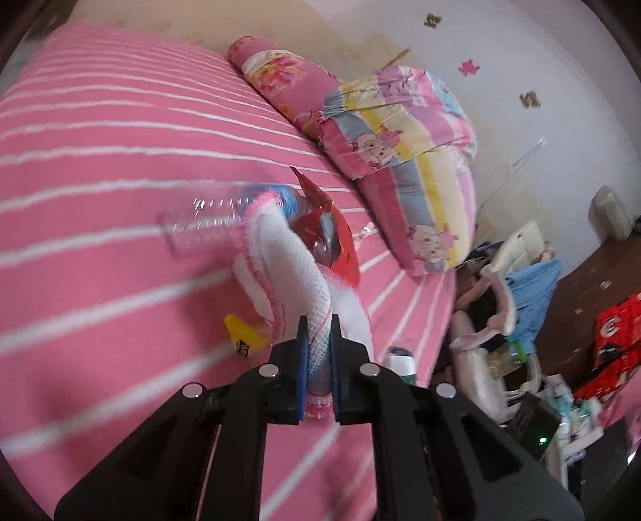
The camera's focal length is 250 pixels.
> How far is the spot at (143, 317) from me, looking through this camera (millimeters)?
156 millimeters
> How far is the spot at (310, 101) from me, looking through this camera (millimeters)?
643 millimeters
> How far is the spot at (490, 229) from me, looking through this camera (millimeters)?
1449 millimeters
> How far is the spot at (132, 400) from me, looking through this camera (millimeters)?
113 millimeters
